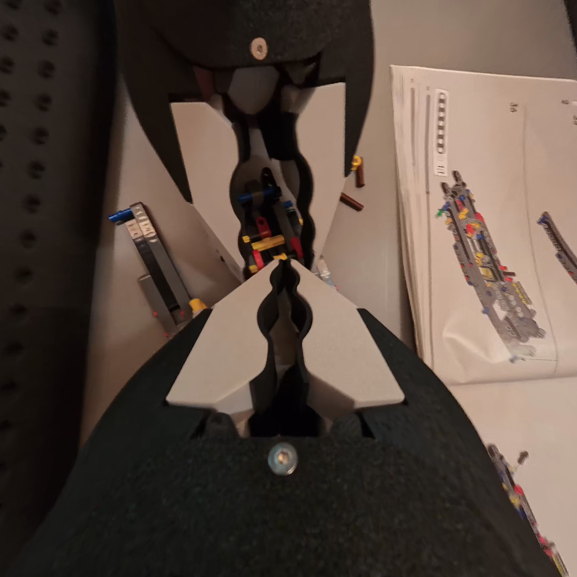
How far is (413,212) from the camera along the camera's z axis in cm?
20.0

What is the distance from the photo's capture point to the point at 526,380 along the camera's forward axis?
20.4cm

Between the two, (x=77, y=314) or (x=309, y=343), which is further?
(x=77, y=314)

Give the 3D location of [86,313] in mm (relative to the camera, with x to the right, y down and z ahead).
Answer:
(-133, 17, 163)

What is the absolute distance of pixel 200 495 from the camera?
0.045m

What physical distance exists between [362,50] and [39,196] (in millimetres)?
193

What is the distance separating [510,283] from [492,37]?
228 mm

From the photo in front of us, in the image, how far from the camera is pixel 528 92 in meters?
0.227

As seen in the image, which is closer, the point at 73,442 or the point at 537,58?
the point at 73,442

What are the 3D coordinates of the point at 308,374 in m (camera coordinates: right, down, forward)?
(0.006, 0.025, 0.071)

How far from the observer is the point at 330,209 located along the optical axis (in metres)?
0.140

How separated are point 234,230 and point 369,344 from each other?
9.0 cm

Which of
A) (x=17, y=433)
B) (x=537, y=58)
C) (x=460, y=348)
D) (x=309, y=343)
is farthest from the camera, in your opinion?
(x=537, y=58)

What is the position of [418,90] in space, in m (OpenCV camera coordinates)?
(0.112, -0.171, 0.213)

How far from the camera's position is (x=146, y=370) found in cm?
7.2

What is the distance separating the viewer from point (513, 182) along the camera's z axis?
217 millimetres

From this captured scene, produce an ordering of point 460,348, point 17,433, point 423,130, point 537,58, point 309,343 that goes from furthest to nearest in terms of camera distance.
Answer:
1. point 537,58
2. point 423,130
3. point 460,348
4. point 17,433
5. point 309,343

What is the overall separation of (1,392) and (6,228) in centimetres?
9.6

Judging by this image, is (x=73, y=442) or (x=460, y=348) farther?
(x=460, y=348)

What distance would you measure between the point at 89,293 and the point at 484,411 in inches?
12.09

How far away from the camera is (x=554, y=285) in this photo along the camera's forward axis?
0.201 metres

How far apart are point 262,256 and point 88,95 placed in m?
0.153

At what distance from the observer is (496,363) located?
18.7 centimetres
